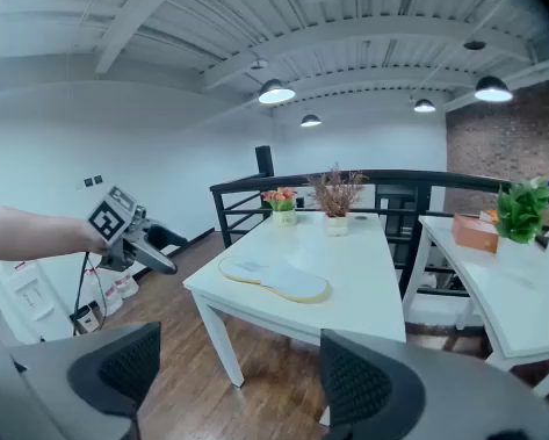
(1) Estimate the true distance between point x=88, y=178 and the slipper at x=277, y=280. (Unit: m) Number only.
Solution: 2.40
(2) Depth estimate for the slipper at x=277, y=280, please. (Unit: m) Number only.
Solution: 0.50
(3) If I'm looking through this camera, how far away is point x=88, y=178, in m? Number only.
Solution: 1.34
